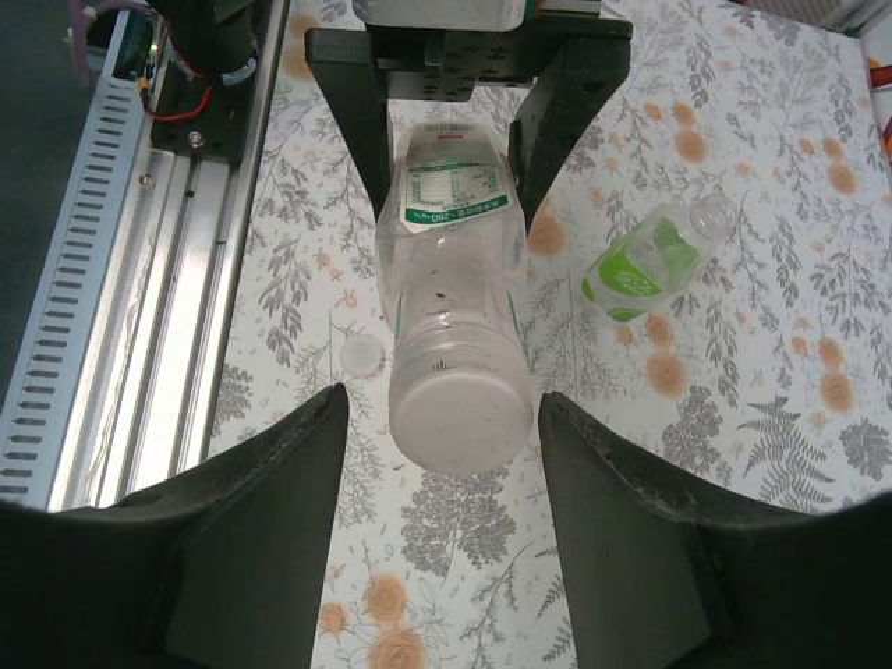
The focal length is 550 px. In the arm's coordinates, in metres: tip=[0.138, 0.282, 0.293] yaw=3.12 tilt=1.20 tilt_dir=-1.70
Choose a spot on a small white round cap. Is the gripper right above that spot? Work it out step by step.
Small white round cap: at (364, 356)
Going straight down, the gripper lands at: (442, 402)
Error right in the picture: about 0.007 m, after correcting for the viewing angle (in raw pixels, the point is left of the landing spot)
Error up in the picture: about 0.090 m
Picture right, in the arm's axes = (cos(yaw), sin(yaw)) = (cos(3.12), sin(3.12)) = (-1.000, 0.022)
Picture up, in the arm's axes = (-sin(yaw), cos(yaw)) = (-0.022, -1.000)
Move = error right * picture right + error up * picture up = 0.007 * (-1.000, 0.022) + 0.090 * (-0.022, -1.000) = (-0.009, -0.090) m
Target = tip + move = (0.138, 0.282) + (-0.009, -0.090) = (0.129, 0.192) m
Distance to move = sqrt((-0.009)^2 + (-0.090)^2) = 0.090 m
Lined up (within 0.02 m)? 0.090 >= 0.02, so no
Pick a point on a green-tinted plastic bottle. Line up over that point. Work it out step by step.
Green-tinted plastic bottle: at (641, 259)
Going straight down, the gripper lands at: (442, 402)
Error right in the picture: about 0.195 m
Error up in the picture: about 0.149 m
Picture right, in the arm's axes = (cos(yaw), sin(yaw)) = (cos(3.12), sin(3.12)) = (-1.000, 0.022)
Picture up, in the arm's axes = (-sin(yaw), cos(yaw)) = (-0.022, -1.000)
Move = error right * picture right + error up * picture up = 0.195 * (-1.000, 0.022) + 0.149 * (-0.022, -1.000) = (-0.198, -0.145) m
Target = tip + move = (0.138, 0.282) + (-0.198, -0.145) = (-0.060, 0.137) m
Distance to move = sqrt((-0.198)^2 + (-0.145)^2) = 0.245 m
Lined up before the move (within 0.02 m)? 0.245 >= 0.02, so no
